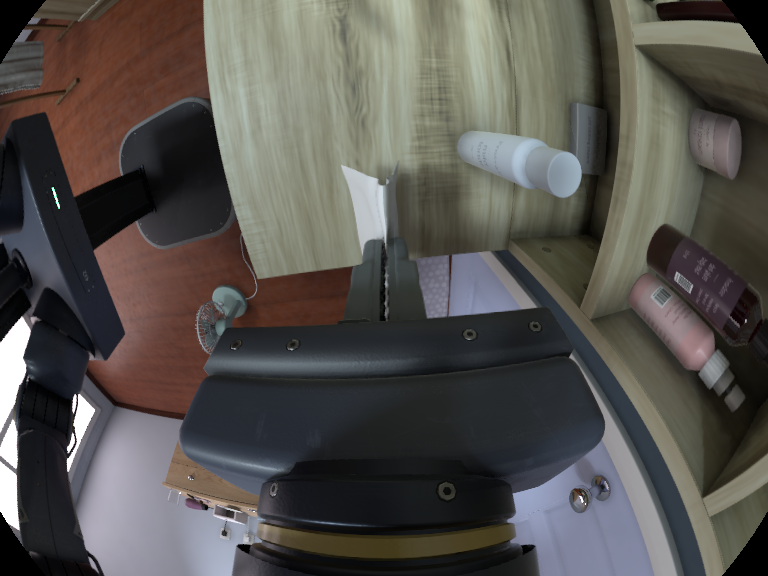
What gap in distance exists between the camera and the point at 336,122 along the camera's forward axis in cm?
21.2

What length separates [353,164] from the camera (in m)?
0.236

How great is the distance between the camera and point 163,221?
0.691m

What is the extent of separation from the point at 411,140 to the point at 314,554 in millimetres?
274

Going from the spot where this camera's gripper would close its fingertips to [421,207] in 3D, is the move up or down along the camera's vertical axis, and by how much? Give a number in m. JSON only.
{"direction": "up", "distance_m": 0.062}

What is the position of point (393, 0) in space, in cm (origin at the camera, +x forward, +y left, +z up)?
(14.3, -0.9, 26.3)

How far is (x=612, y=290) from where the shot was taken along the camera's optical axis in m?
0.152

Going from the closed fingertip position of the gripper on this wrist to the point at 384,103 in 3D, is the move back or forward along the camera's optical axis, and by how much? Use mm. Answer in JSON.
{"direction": "forward", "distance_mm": 43}

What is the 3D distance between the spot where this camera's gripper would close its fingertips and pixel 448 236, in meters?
0.147

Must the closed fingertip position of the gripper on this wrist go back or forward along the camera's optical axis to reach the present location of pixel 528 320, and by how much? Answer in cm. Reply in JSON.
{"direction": "back", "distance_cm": 9.0}

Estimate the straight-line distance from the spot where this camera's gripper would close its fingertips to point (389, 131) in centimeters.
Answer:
13.8

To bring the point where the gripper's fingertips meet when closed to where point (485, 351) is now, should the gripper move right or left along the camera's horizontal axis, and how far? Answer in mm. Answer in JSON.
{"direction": "right", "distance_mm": 25}

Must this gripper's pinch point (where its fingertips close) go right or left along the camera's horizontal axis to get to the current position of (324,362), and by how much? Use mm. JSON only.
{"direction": "left", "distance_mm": 17}

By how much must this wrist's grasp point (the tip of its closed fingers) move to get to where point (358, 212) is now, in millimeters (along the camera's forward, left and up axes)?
(41, 21, 38)

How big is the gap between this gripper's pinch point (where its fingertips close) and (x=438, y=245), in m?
0.145

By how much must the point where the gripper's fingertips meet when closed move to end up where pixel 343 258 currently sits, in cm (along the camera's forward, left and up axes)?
(13.0, 4.6, 1.1)

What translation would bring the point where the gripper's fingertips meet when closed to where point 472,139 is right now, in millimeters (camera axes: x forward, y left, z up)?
(36, -75, 107)

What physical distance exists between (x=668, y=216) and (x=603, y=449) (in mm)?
383

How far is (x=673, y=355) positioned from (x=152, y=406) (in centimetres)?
328.8

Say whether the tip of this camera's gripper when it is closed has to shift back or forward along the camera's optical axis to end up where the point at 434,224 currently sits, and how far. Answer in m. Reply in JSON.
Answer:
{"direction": "forward", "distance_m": 0.115}
